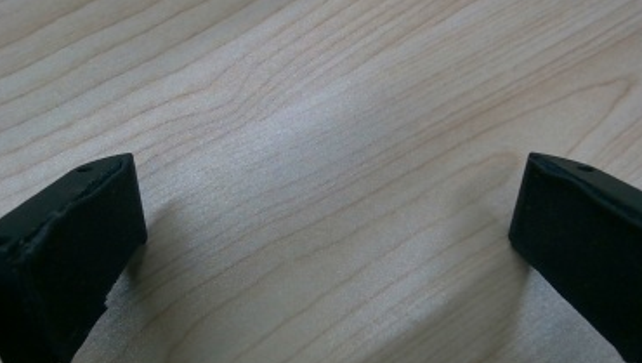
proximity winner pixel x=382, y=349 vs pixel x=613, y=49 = Pixel x=382, y=349.
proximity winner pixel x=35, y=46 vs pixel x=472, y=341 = Pixel x=472, y=341.
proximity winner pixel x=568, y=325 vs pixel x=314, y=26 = Pixel x=568, y=325.
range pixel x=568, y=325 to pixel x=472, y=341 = 2.4 cm.
